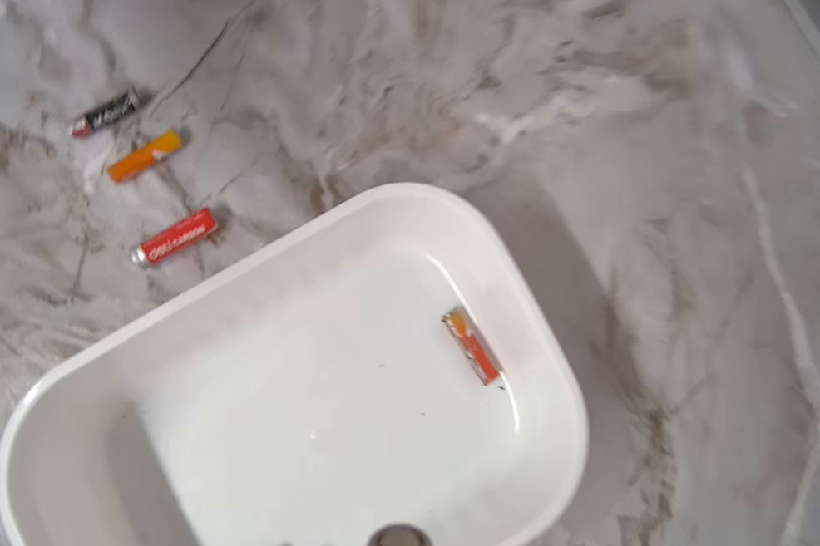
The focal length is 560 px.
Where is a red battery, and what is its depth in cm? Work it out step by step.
Pixel: (183, 233)
Edge pixels: (132, 261), (213, 218)
Span in pixels = sqrt((213 - 132)^2 + (261 - 218)^2) = 92 px
Actual span: about 4.8 cm
Distance = focal length * actual span / span in pixels = 560 * 4.8 / 92 = 29.2 cm
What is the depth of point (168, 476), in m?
0.302
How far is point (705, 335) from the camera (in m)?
0.325
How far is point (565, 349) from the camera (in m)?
0.321
